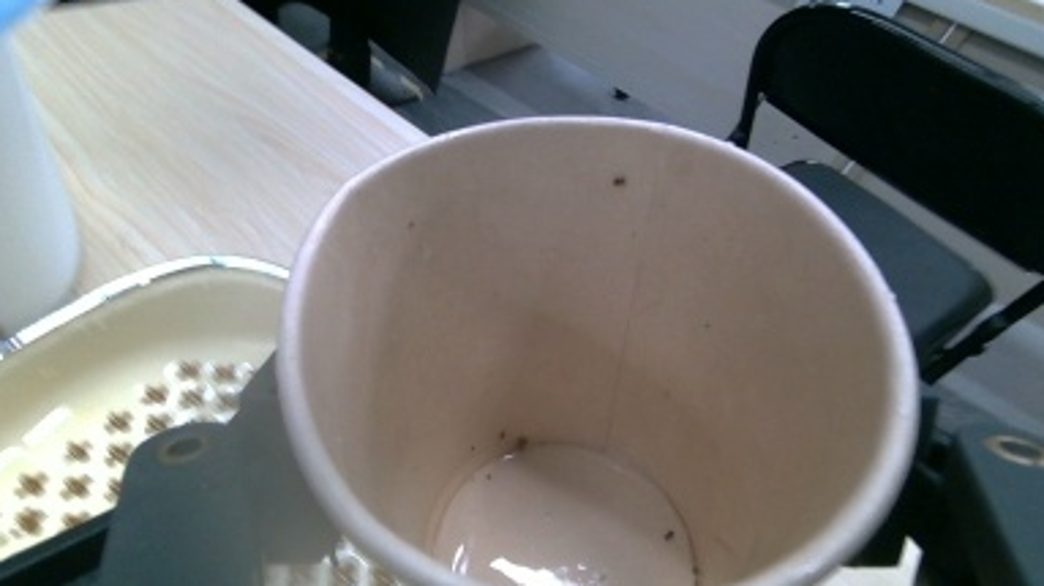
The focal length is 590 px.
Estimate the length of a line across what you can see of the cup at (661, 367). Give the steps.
Physical size ~ 7.3 cm
Endpoints: (279, 363), (914, 371)
Size in pixels = sqrt((914 - 279)**2 + (371 - 363)**2) = 635 px
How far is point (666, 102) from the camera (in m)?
1.545
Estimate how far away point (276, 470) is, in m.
0.071
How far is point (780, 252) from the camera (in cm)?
9.1
